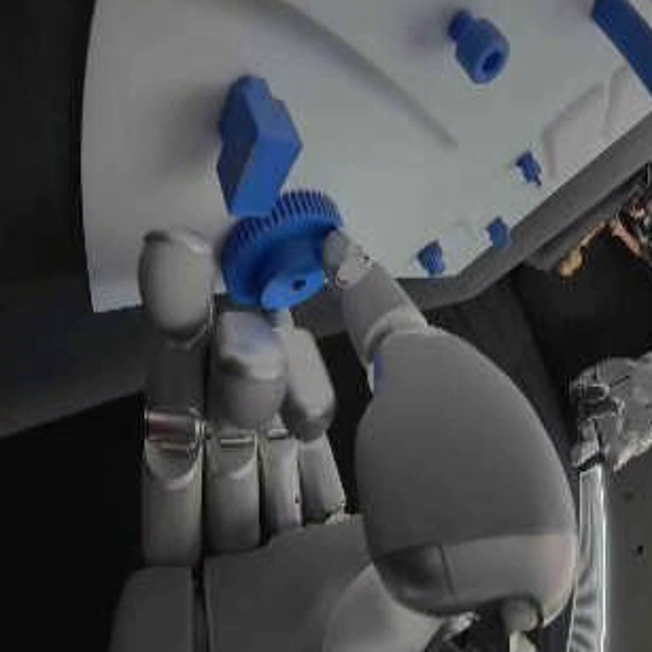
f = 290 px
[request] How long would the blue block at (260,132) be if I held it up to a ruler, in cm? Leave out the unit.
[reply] 3.1
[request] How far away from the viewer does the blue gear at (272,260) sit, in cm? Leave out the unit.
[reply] 11.6
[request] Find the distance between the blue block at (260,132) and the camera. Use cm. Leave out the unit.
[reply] 5.2
